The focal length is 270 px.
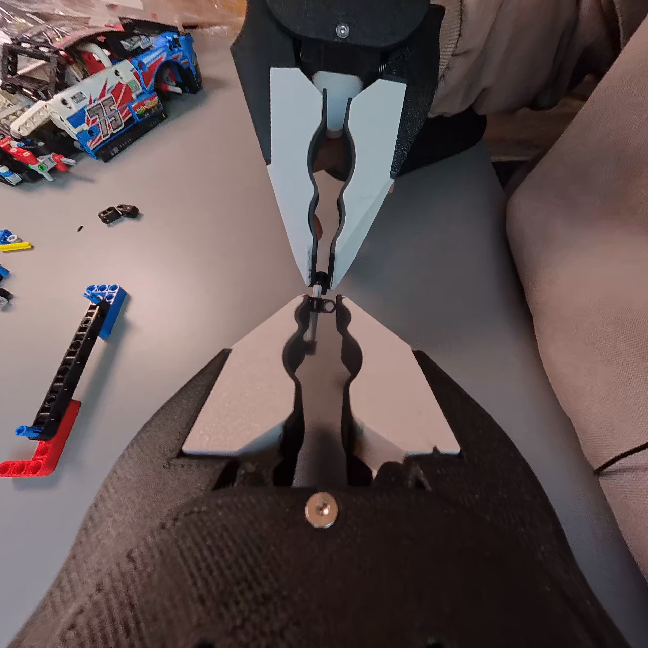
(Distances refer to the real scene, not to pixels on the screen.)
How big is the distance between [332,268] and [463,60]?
0.648 ft

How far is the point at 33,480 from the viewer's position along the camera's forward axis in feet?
0.468

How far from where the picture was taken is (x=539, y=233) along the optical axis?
180 millimetres

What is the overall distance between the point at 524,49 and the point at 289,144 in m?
0.232

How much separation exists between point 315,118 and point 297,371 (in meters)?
0.134

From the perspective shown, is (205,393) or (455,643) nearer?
(455,643)

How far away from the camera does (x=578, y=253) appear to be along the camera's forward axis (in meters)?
0.152

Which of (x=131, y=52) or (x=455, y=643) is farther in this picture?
(x=131, y=52)

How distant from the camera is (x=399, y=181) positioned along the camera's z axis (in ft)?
0.838

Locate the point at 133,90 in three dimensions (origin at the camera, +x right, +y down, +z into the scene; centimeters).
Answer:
(-20.0, -24.5, 28.5)

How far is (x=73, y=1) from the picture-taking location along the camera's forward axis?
0.302 meters

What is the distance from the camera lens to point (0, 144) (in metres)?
0.241

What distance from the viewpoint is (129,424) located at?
15.6 centimetres

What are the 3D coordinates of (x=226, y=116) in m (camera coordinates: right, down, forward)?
(-0.114, -0.242, 0.317)

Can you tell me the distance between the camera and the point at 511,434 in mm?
150

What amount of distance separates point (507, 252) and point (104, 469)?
0.984 ft

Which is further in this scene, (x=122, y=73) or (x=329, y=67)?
(x=122, y=73)
